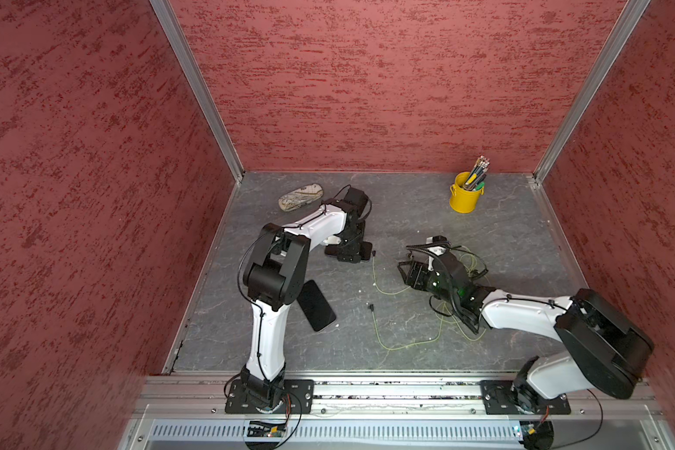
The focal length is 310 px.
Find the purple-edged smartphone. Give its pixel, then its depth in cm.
(321, 314), 91.3 cm
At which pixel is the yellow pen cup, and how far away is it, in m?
(463, 200), 1.095 m
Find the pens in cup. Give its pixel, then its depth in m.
(476, 180), 1.047 m
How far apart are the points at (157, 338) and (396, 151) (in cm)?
92.0
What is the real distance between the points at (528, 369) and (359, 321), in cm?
42.5
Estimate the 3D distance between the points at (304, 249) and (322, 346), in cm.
41.2
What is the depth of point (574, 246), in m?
1.071
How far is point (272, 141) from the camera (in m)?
1.156
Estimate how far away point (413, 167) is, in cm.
125.4
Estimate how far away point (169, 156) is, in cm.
85.9
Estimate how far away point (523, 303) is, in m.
0.561
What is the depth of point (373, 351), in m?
0.829
